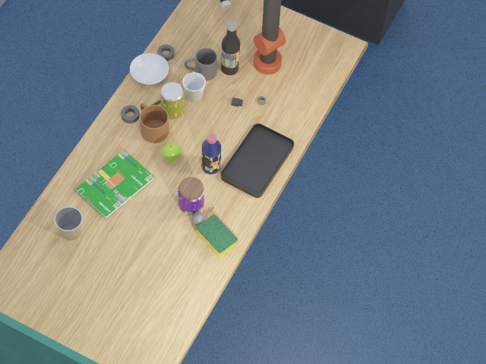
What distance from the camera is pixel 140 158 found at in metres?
3.500

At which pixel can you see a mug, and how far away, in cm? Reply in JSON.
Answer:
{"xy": [204, 63], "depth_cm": 369.3}

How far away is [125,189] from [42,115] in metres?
1.168

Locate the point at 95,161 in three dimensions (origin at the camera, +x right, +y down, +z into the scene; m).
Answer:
(-0.463, -0.065, 3.487)

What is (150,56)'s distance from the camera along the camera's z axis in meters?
3.679

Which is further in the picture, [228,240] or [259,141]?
[259,141]

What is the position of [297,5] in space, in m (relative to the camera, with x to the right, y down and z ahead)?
(0.232, -0.755, 4.758)

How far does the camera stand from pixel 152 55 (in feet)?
12.066

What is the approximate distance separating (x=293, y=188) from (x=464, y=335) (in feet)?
2.820

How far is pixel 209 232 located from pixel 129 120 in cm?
48.5

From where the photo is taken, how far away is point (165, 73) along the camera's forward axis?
3644mm

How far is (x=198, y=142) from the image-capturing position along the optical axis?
3.537 metres

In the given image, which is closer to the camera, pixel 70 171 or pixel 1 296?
pixel 1 296

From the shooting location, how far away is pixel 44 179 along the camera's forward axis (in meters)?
4.311

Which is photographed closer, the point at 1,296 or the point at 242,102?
the point at 1,296

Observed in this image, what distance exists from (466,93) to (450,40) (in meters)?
0.278

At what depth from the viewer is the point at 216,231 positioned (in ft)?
10.948

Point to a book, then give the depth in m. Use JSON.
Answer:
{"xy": [115, 184], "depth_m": 3.429}

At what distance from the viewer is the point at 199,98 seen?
360.7 cm
